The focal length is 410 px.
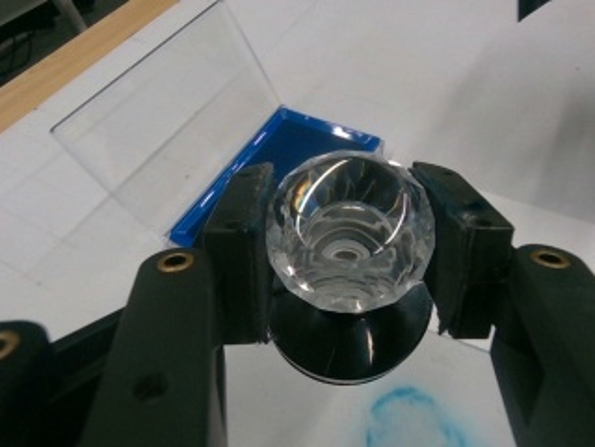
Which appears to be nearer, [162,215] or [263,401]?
[263,401]

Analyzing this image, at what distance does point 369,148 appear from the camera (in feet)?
0.906

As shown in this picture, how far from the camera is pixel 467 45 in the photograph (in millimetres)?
357

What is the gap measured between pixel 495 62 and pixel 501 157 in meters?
0.114

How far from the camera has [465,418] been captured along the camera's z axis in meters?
0.188

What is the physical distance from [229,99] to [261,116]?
0.034 meters

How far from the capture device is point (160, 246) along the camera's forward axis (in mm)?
269

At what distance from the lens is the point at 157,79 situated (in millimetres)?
240

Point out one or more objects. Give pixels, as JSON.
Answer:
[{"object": "clear faceted stamp", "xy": [350, 231]}]

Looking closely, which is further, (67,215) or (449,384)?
(67,215)

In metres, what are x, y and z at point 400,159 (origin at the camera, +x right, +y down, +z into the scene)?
(0.075, -0.046, 0.287)

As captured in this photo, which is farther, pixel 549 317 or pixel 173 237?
pixel 173 237

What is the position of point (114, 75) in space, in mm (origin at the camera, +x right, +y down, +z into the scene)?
(-172, -139, 389)

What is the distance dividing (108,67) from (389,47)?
0.269m

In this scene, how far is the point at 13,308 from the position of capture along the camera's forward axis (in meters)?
0.256

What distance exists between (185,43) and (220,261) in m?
0.212

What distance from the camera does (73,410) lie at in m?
0.065

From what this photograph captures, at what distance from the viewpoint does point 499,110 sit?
1.000ft
